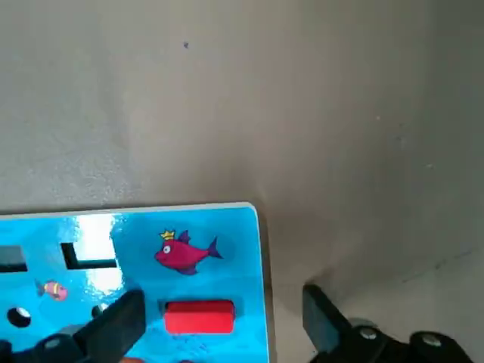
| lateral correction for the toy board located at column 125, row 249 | left |
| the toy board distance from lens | 138 millimeters |
